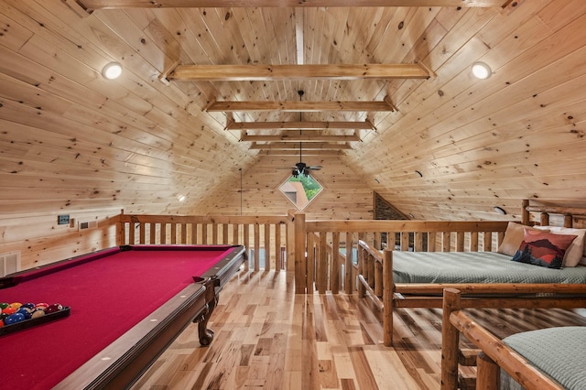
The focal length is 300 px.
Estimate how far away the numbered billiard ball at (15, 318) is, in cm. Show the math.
Edges: (2, 321), (24, 315)
Actual span ≈ 8.2 cm
Span in the image = √((24 - 2)² + (321 - 315)²) = 23 px
Depth = focal length × actual span / span in the image = 300 × 8.2 / 23 = 107.0 cm
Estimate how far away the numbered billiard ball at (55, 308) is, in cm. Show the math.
Edges: (45, 311), (62, 305)
Actual span ≈ 7.4 cm
Span in the image = √((62 - 45)² + (311 - 305)²) = 18 px
Depth = focal length × actual span / span in the image = 300 × 7.4 / 18 = 123.3 cm
